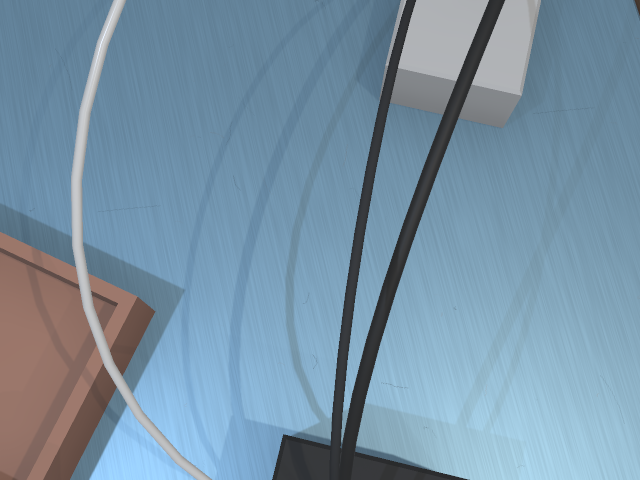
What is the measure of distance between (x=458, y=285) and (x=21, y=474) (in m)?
0.274

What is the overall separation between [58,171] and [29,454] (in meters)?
0.168

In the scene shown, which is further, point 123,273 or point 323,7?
point 323,7

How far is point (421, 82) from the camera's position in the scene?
1.741 feet

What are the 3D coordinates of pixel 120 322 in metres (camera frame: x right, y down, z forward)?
(-0.105, 0.044, 0.488)

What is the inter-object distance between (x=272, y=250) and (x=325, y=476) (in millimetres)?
171

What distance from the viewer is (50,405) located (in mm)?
530

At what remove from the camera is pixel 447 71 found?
1.694 feet

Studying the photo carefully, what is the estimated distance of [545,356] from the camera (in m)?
0.540

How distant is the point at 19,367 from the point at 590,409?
1.086ft

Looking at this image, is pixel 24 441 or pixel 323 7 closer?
pixel 24 441

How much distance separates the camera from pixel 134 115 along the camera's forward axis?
572 mm

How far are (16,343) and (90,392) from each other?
8.0 centimetres

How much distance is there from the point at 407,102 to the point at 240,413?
0.212m

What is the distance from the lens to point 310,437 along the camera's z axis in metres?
0.530

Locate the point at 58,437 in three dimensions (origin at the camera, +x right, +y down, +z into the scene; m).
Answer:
(-0.134, 0.101, 0.475)

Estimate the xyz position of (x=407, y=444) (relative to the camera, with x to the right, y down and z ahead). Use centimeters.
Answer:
(5.0, 11.7, 52.9)

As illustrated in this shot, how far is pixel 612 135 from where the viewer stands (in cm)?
57.0

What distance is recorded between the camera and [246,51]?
1.906ft

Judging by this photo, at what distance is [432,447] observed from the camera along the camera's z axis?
0.529 metres
